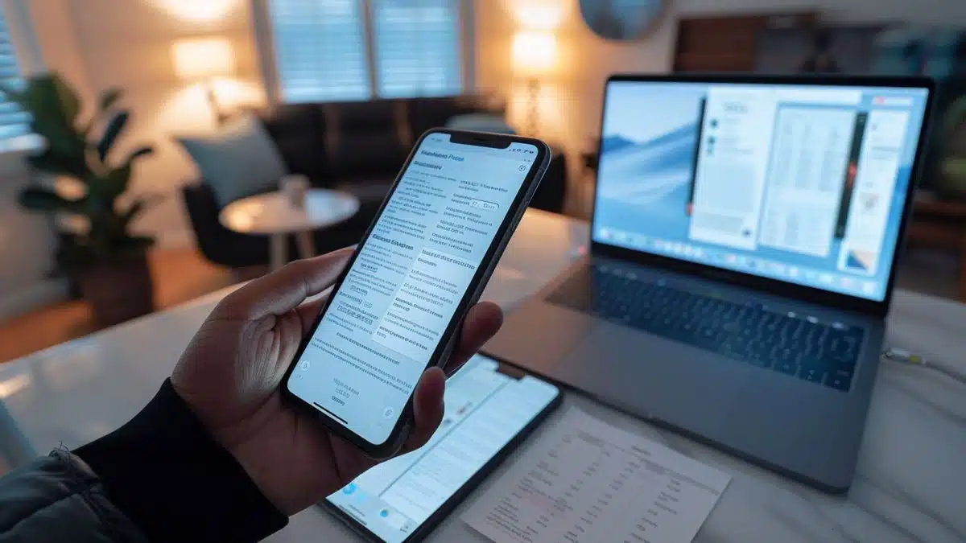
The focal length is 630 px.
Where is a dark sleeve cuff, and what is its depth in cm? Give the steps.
Location: (179, 479)
Edges: (109, 433), (271, 532)
Span in pixels = √((271 - 109)² + (532 - 433)²) = 190 px
Physical span ≈ 8.4 cm
Depth = focal length · physical span / span in pixels = 630 · 8.4 / 190 = 27.9 cm
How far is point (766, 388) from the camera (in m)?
0.351
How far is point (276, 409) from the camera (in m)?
0.339
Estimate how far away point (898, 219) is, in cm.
39.3
